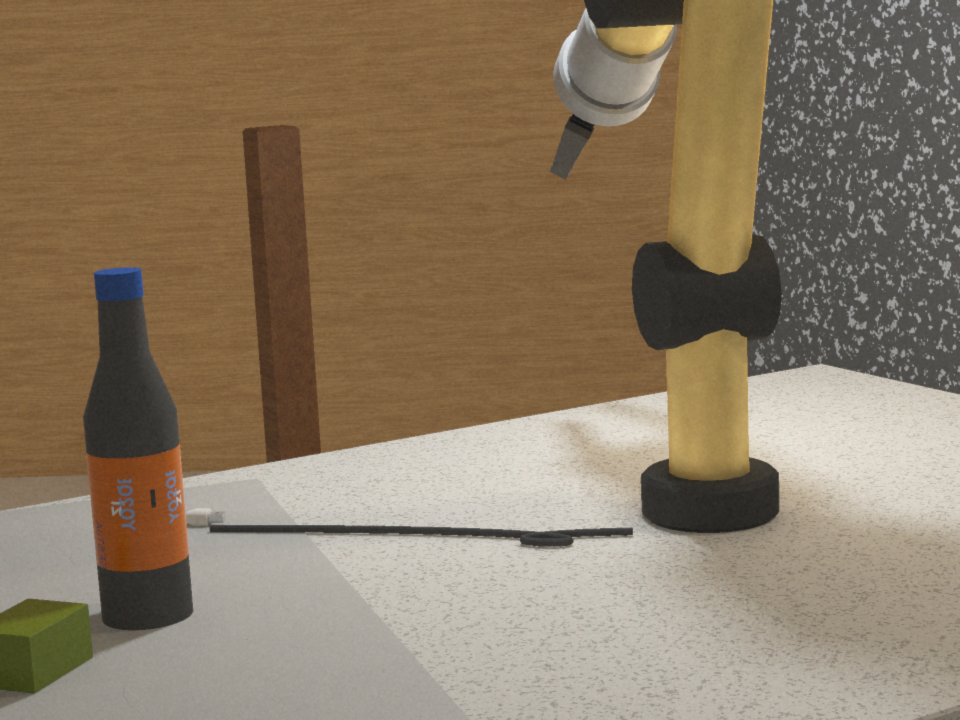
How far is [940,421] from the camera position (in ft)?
5.27

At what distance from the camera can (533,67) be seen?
4.64 meters

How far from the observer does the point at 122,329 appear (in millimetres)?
1130

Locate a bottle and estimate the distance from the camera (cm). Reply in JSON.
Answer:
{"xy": [134, 469], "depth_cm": 113.3}

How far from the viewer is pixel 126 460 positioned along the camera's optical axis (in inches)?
44.54

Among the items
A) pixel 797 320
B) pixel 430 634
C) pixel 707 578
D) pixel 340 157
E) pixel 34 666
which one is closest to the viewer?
pixel 34 666

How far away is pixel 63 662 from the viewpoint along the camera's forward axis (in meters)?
1.08

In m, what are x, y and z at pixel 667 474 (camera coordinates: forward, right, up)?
(1.339, 0.141, -0.086)

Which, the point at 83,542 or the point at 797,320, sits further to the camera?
the point at 797,320

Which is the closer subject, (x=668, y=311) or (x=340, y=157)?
(x=668, y=311)

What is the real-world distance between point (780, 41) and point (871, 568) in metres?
1.26

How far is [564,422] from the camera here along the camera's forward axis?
1673mm

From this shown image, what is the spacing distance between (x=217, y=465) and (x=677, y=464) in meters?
3.68

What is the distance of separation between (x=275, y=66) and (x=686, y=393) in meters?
3.52

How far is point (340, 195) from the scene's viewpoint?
4.73 meters

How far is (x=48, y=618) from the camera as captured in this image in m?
1.08

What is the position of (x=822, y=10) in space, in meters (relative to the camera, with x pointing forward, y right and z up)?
(2.252, 0.434, 0.442)

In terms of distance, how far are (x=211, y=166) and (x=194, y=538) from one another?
348.1 cm
